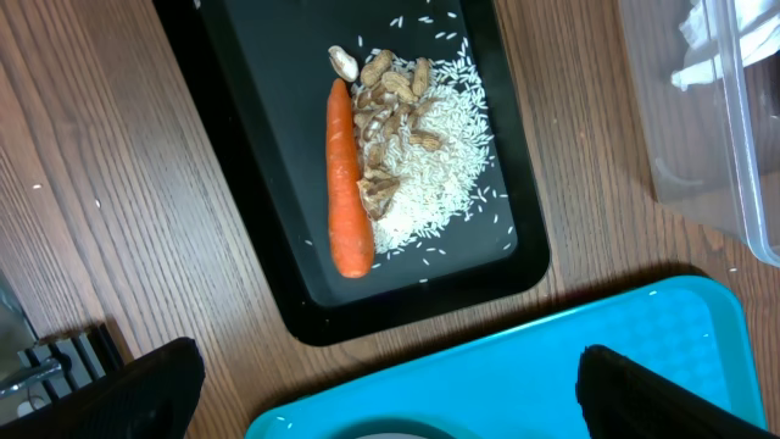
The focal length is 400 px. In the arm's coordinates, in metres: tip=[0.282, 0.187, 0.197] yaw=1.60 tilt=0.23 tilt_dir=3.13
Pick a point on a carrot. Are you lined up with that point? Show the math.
Carrot: at (350, 232)
Going straight down, the gripper lands at: (388, 211)
Error right in the picture: about -0.025 m
Error up in the picture: about -0.014 m
Picture right, in the arm's axes = (cos(yaw), sin(yaw)) = (cos(1.60), sin(1.60)) = (-0.029, 1.000)
Picture up, in the arm's axes = (-sin(yaw), cos(yaw)) = (-1.000, -0.029)
Move = error right * picture right + error up * picture up = -0.025 * (-0.029, 1.000) + (-0.014) * (-1.000, -0.029) = (0.015, -0.025) m
New position = tip + move = (0.282, 0.187) + (0.015, -0.025) = (0.297, 0.162) m
Length of the move = sqrt(0.015^2 + (-0.025)^2) = 0.029 m
Lined up (within 0.02 m)? 0.029 >= 0.02, so no
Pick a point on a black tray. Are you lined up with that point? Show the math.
Black tray: at (250, 44)
Going straight down, the gripper lands at: (388, 211)
Error right in the picture: about -0.095 m
Error up in the picture: about 0.110 m
Picture right, in the arm's axes = (cos(yaw), sin(yaw)) = (cos(1.60), sin(1.60)) = (-0.029, 1.000)
Picture up, in the arm's axes = (-sin(yaw), cos(yaw)) = (-1.000, -0.029)
Move = error right * picture right + error up * picture up = -0.095 * (-0.029, 1.000) + 0.110 * (-1.000, -0.029) = (-0.107, -0.098) m
New position = tip + move = (0.282, 0.187) + (-0.107, -0.098) = (0.175, 0.089) m
Length of the move = sqrt((-0.107)^2 + (-0.098)^2) = 0.145 m
Lined up (within 0.02 m)? 0.145 >= 0.02, so no
